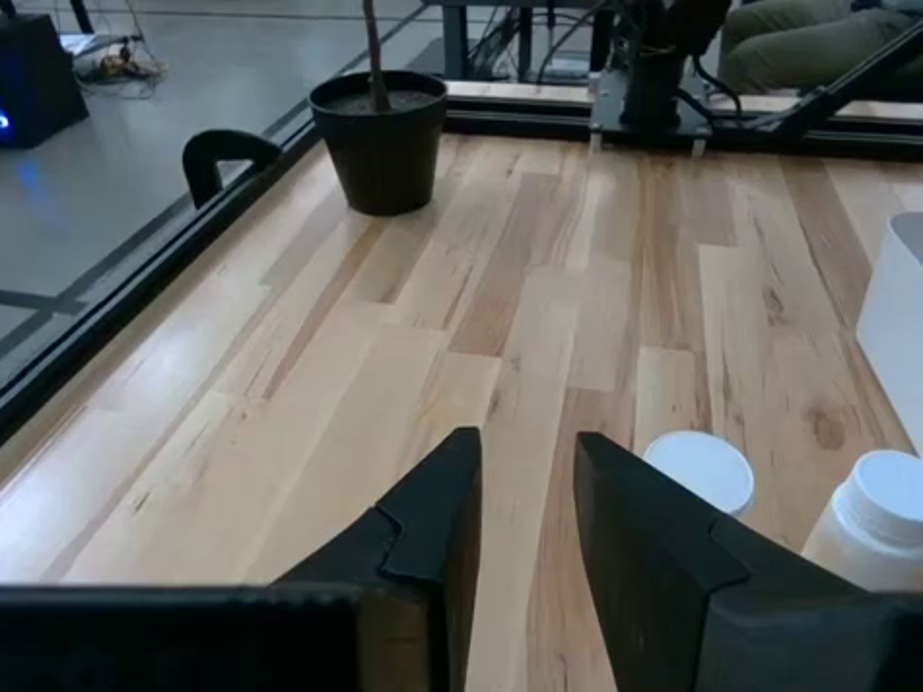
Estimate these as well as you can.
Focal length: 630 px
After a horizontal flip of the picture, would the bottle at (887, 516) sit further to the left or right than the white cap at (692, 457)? left
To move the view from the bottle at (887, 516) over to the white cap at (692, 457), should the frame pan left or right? left
